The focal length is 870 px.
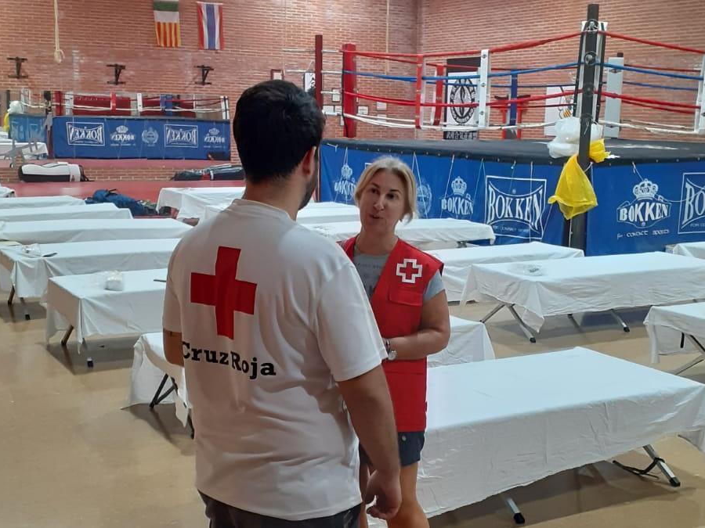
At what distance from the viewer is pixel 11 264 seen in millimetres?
6566

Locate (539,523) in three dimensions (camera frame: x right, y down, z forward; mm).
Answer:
(700, 974, 3231)

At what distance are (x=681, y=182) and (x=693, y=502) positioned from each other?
525 centimetres

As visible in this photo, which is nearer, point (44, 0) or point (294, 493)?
point (294, 493)

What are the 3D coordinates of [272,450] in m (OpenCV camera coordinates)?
(-0.13, 0.31, 1.43)

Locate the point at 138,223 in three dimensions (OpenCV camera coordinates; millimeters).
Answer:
(-2030, -387, 8358)

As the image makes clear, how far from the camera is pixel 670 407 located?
3415 mm

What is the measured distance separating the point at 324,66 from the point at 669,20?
707 centimetres

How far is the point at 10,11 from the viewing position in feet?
50.3

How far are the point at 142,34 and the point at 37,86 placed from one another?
219 centimetres

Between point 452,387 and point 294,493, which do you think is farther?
point 452,387

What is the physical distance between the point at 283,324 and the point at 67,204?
920 centimetres

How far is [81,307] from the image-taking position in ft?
16.9

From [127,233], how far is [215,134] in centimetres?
862

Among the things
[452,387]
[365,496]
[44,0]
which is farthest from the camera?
[44,0]

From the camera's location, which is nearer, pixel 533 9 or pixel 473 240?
pixel 473 240

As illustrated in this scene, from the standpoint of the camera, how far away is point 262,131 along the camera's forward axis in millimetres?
1403

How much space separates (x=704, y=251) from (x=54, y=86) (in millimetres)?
12324

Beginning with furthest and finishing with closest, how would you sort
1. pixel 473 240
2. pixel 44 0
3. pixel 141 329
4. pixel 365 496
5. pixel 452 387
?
pixel 44 0 > pixel 473 240 > pixel 141 329 > pixel 452 387 > pixel 365 496

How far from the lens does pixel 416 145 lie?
990 centimetres

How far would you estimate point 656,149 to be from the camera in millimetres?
9337

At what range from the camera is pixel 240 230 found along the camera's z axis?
55.9 inches

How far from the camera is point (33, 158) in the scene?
15.7 meters
